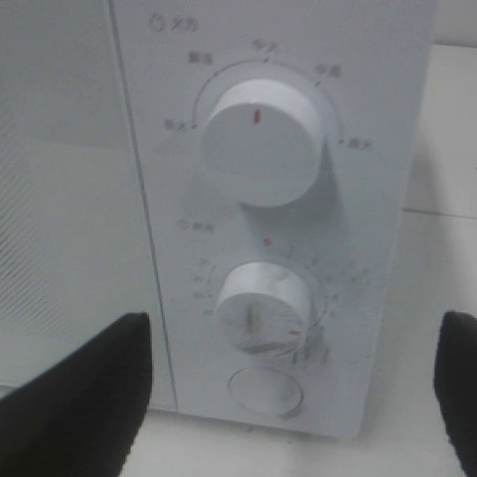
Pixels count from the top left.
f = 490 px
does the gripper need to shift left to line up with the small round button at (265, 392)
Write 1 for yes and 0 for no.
1
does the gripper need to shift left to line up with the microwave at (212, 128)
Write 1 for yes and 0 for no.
1
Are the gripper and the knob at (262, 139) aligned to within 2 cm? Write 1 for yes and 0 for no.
0
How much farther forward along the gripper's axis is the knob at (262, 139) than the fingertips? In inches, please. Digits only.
1.6
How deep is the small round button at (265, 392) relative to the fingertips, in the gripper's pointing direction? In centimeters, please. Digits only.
9.1
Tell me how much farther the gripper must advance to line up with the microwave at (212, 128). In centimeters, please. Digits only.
4.4
